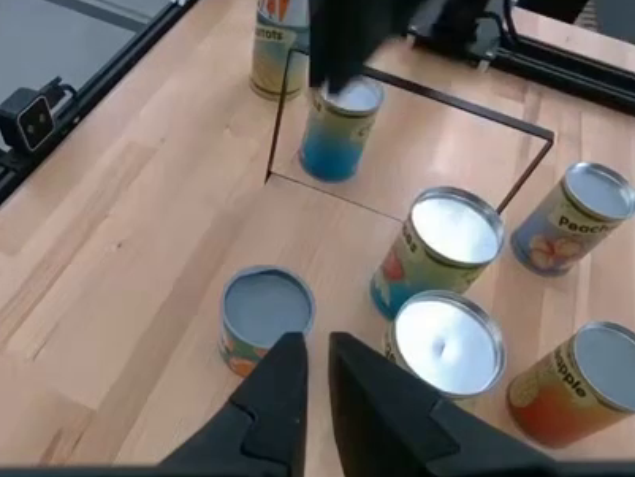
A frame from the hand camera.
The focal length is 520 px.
If motion from the silver-topped corn can seen at (448, 244)'s position to the pale-blue-topped can seen at (342, 113)'s position continued one more equal step, would it end up to the right or left of the pale-blue-topped can seen at (342, 113)?
Left.
After rotating the image 180 degrees, does the pale-blue-topped can seen at (342, 113) appear to the left of the silver-topped corn can seen at (448, 244)?
No.
